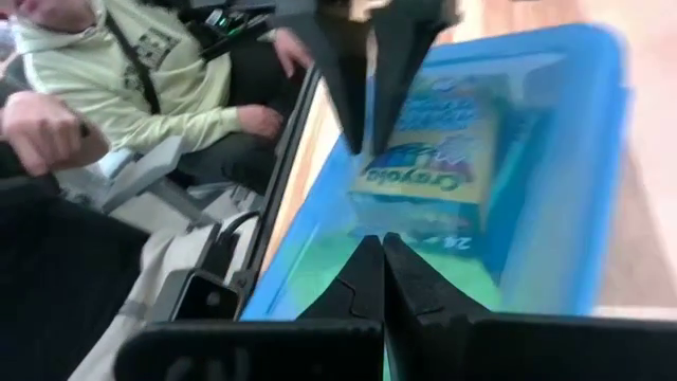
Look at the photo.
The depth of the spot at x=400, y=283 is 7 cm.
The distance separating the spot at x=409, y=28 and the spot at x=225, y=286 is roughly 19 cm.
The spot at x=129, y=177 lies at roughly 68 cm from the camera.
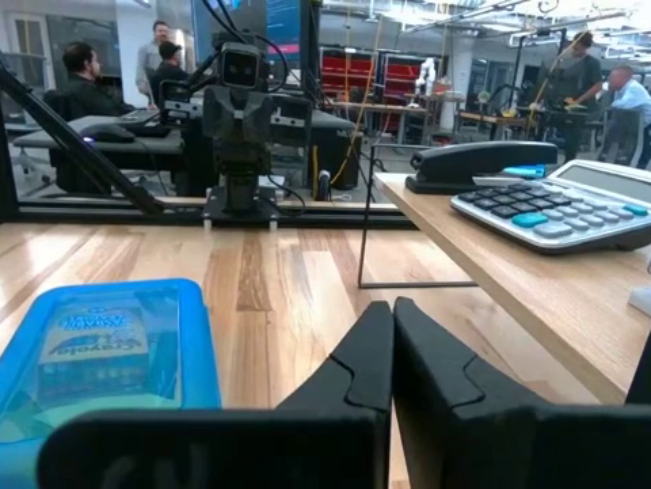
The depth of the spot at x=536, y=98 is 419 cm.
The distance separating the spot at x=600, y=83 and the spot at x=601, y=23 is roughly 57 cm.
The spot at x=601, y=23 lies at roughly 403 cm from the camera.
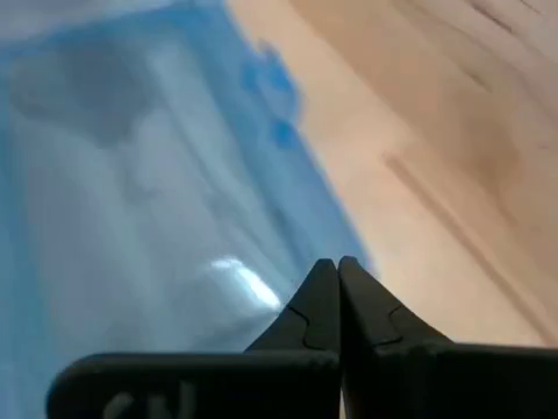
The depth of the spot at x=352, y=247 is 16 cm.
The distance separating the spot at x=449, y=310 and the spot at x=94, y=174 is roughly 17 cm.
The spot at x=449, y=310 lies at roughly 14 cm from the camera.
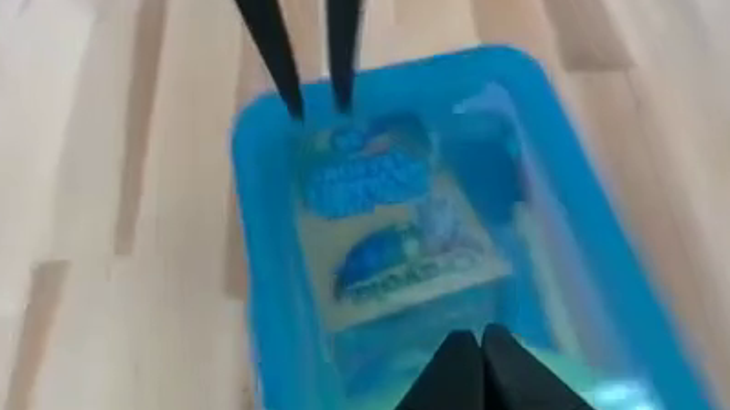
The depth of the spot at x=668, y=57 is 32 cm.
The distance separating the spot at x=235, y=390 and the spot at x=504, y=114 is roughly 16 cm.
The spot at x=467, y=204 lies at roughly 23 cm from the camera.
